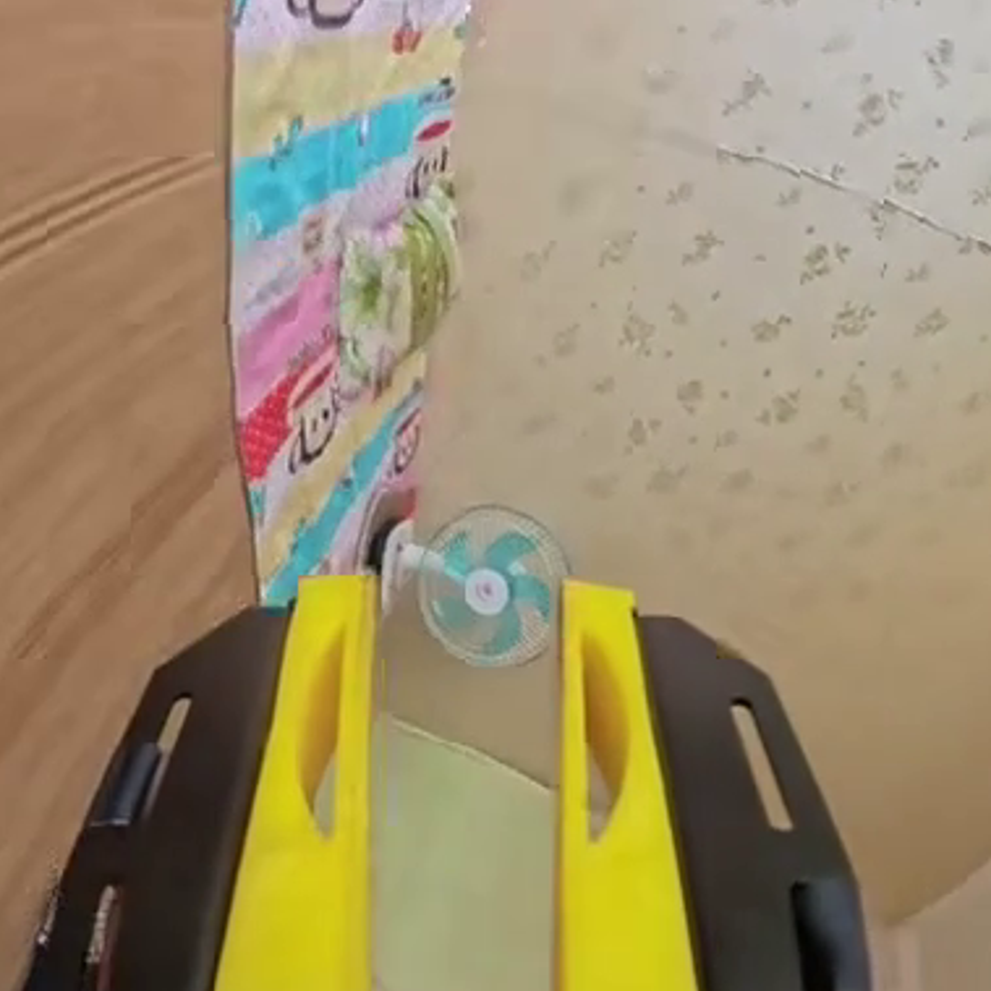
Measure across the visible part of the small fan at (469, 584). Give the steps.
Real size ≈ 34.2 cm
Opposite edges: (454, 653), (487, 507)
Apparent size = √((487 − 454)² + (653 − 507)²) = 150 px
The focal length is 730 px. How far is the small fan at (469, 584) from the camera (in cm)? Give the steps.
Distance = focal length × real size ÷ apparent size = 730 × 34.2 ÷ 150 = 166.4 cm
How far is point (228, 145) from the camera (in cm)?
64.3
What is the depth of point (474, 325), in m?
1.548
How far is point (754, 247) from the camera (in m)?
1.284
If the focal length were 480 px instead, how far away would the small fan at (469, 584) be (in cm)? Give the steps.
Distance = focal length × real size ÷ apparent size = 480 × 34.2 ÷ 150 = 109.4 cm
